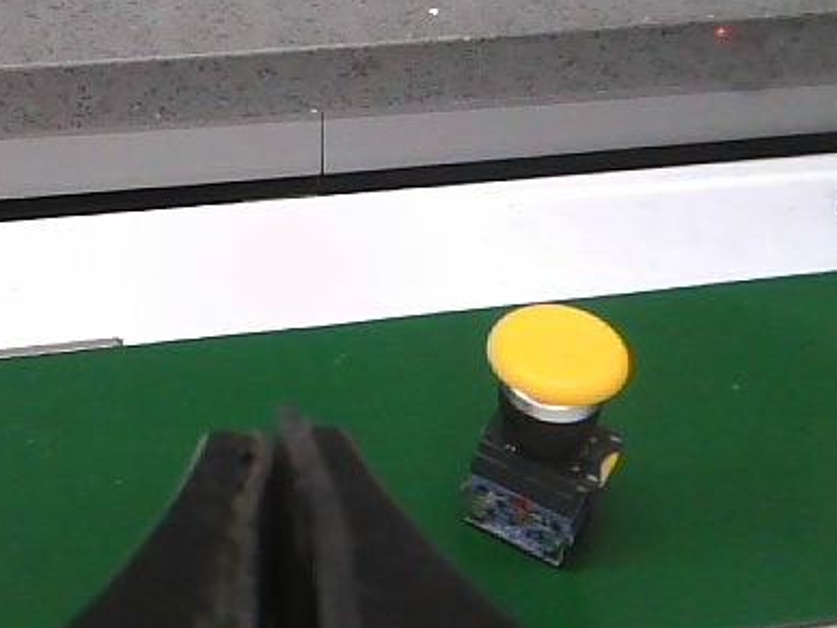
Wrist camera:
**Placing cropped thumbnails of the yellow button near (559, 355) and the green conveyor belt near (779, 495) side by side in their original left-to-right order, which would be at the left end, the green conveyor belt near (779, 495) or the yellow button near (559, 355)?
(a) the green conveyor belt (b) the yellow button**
b

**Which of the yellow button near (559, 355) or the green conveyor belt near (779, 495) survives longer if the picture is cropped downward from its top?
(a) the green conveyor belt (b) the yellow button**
a

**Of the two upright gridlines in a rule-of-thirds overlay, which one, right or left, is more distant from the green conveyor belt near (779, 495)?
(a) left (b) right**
a

